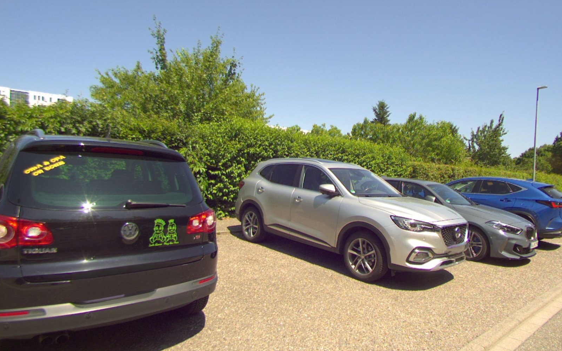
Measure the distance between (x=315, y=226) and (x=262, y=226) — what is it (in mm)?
1425

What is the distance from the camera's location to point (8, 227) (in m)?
2.25

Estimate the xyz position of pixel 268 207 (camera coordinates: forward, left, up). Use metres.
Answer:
(6.44, 0.23, -0.57)

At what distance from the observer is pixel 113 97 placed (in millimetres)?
10879

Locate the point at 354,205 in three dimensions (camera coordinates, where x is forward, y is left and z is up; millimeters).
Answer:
(4996, -1070, -413)

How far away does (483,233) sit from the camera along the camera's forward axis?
20.6 feet

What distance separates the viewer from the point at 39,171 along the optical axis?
2.36 m

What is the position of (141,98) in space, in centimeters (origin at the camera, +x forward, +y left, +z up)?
(1057, 411, 218)

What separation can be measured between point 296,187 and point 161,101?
664cm

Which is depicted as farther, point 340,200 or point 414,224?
point 340,200

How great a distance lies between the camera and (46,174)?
2.40 m

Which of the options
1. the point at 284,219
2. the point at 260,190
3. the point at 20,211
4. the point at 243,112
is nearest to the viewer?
the point at 20,211

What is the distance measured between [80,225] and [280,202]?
414cm

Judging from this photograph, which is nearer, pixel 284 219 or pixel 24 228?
pixel 24 228

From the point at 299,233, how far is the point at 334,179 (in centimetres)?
108

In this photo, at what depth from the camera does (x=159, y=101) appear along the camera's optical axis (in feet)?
34.7

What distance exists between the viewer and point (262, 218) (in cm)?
658

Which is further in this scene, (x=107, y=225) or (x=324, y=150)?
(x=324, y=150)

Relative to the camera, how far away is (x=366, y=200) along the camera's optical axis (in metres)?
4.94

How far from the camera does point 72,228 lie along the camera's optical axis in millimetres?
2231

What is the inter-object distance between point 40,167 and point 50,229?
43cm

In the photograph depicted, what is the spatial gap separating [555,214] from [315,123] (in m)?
40.9

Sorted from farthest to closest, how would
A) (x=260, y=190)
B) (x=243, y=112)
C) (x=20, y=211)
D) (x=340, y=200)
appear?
(x=243, y=112) → (x=260, y=190) → (x=340, y=200) → (x=20, y=211)
